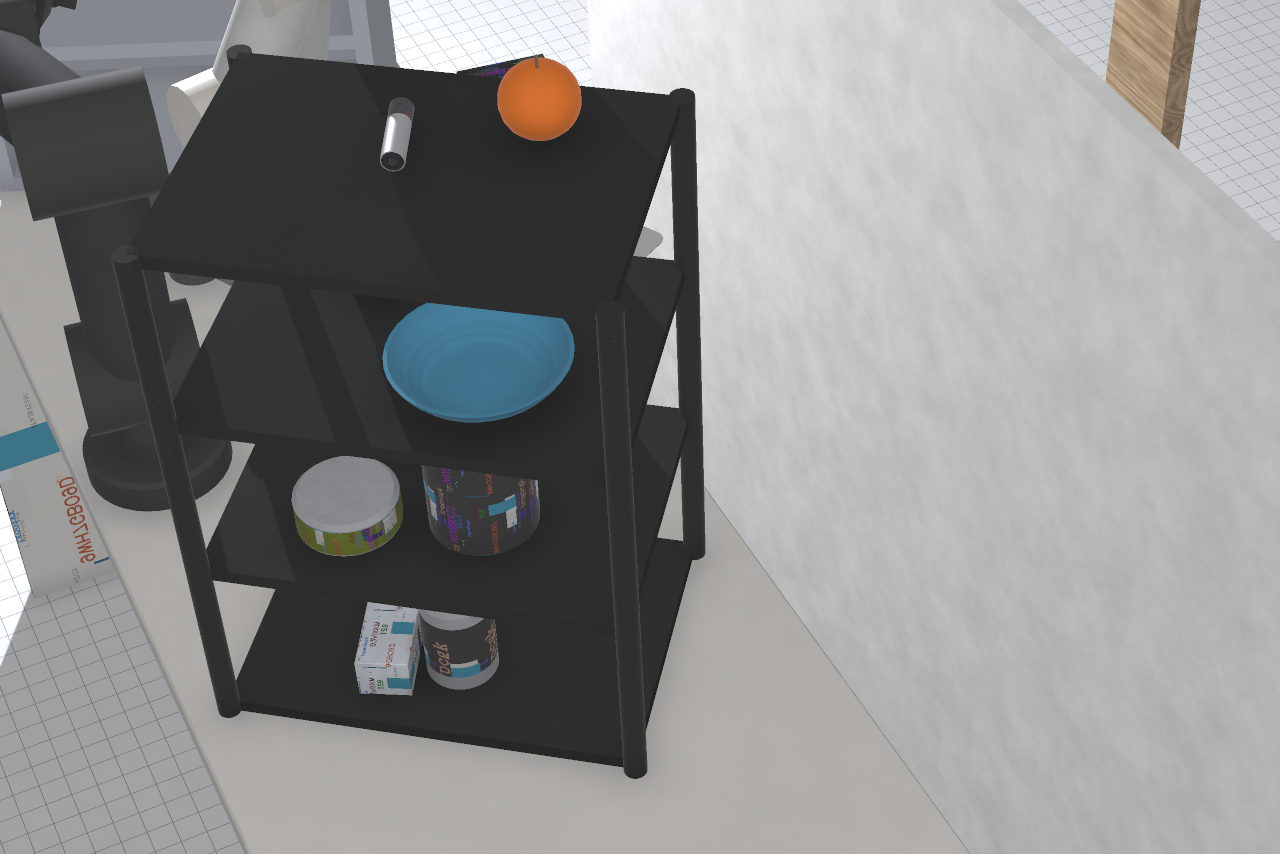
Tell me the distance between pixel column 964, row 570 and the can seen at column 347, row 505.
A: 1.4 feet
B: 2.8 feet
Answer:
B: 2.8 feet
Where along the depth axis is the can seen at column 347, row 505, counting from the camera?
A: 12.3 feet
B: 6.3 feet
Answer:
B: 6.3 feet
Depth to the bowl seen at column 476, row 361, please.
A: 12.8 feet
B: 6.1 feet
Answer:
B: 6.1 feet
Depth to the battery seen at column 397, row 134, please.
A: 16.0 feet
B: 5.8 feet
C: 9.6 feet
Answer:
B: 5.8 feet
